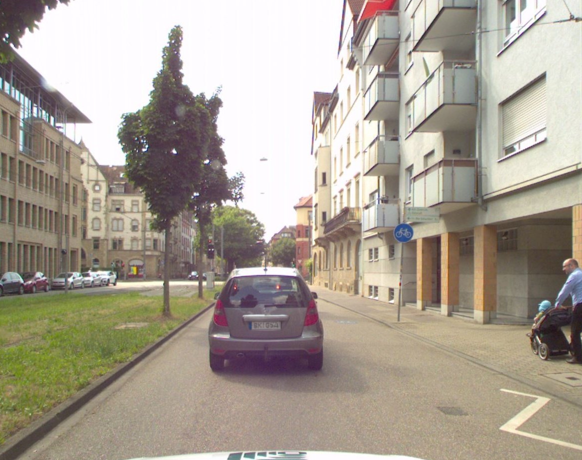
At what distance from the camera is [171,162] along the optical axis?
14003 mm

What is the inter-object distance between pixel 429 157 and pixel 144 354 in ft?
46.3

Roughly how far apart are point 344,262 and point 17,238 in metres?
26.3

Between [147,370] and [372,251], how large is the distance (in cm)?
2198

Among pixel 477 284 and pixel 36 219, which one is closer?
pixel 477 284

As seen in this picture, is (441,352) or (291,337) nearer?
(291,337)

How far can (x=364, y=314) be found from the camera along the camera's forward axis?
17845 mm

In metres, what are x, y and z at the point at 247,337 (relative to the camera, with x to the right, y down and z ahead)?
(-0.66, 1.57, 7.00)

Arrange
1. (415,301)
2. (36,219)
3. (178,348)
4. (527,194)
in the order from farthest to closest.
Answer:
(36,219), (415,301), (527,194), (178,348)

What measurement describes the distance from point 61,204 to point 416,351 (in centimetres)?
4544

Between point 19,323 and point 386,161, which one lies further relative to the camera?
point 386,161

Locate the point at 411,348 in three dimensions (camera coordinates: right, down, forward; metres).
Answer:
(2.42, 2.42, 9.95)

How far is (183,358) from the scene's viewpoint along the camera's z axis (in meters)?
8.18

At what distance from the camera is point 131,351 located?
8289 mm

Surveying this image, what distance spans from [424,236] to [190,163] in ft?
31.2

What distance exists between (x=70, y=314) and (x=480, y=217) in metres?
13.1

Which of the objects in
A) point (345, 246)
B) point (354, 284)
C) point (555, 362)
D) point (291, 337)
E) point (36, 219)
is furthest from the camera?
point (36, 219)

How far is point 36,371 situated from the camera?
21.0ft

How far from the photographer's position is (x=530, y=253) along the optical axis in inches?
565

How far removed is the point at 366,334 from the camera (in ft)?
39.2

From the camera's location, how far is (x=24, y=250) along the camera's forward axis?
40.0m

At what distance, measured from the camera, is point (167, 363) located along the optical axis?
779 cm

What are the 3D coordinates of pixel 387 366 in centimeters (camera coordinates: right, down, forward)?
(153, 219, 778)
